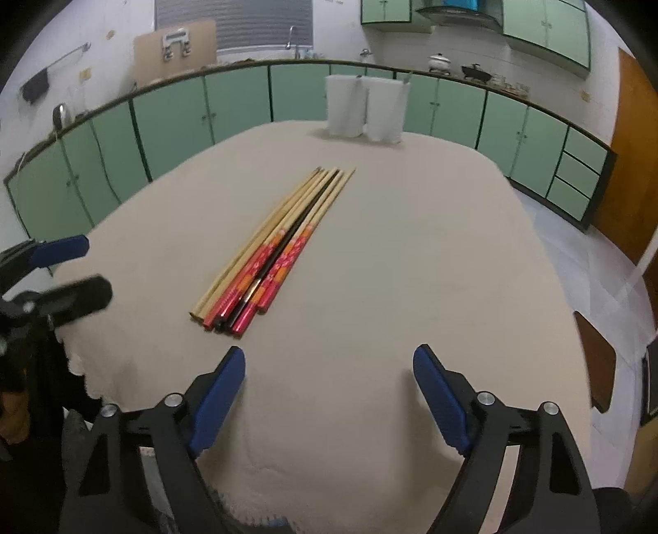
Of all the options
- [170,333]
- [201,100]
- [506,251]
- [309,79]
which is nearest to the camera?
[170,333]

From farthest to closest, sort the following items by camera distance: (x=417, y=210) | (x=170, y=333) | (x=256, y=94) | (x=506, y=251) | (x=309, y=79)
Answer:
(x=309, y=79), (x=256, y=94), (x=417, y=210), (x=506, y=251), (x=170, y=333)

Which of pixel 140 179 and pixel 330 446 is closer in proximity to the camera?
pixel 330 446

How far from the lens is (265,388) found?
0.119 meters

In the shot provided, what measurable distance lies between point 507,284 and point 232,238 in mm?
235

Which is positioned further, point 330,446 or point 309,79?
point 309,79

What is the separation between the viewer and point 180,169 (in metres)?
0.353

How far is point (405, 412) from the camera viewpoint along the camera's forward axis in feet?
0.360

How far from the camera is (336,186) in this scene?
26.8 centimetres

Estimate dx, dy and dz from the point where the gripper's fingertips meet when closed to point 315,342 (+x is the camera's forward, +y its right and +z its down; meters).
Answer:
(0.009, -0.009, -0.001)

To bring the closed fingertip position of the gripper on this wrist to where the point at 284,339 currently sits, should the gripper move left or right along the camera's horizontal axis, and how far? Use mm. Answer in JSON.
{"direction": "left", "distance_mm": 26}

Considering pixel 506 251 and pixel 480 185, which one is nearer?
pixel 506 251

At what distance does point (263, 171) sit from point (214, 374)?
0.285 metres

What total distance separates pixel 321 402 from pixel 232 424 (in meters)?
0.047

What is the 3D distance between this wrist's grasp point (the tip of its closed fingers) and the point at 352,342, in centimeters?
1.5

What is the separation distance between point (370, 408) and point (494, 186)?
1.207ft

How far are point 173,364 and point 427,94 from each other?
256.1cm

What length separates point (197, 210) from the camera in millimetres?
243

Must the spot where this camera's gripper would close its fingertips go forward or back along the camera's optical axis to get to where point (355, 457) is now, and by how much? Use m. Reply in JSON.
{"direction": "back", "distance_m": 0.034}

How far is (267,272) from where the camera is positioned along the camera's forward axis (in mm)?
173

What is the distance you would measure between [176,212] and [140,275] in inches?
4.00

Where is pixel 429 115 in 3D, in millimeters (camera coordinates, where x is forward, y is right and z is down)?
(1835, 938, -1519)

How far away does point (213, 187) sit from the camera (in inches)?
11.07

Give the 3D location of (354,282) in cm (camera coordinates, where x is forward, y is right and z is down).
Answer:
(17.0, 1.8, 0.2)

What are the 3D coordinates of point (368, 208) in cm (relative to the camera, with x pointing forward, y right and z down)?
(23.8, 3.9, -7.0)

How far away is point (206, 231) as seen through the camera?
0.702 ft

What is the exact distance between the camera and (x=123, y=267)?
0.183 metres
